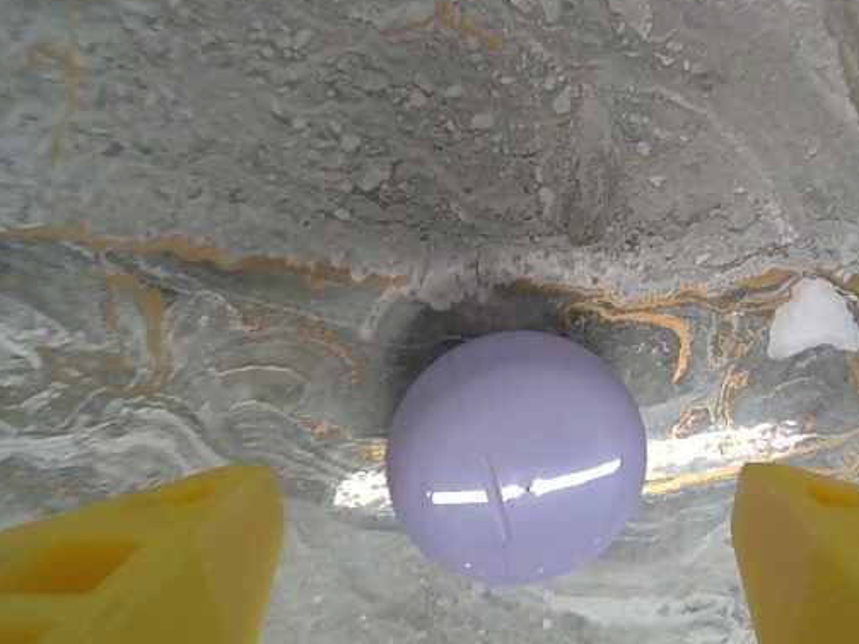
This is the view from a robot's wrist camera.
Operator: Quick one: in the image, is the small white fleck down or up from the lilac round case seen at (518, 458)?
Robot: Up.
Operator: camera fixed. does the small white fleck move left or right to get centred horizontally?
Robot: Left.
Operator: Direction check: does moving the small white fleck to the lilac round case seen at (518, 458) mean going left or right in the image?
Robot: Left.
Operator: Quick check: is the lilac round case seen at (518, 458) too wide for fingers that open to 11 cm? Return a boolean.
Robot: False
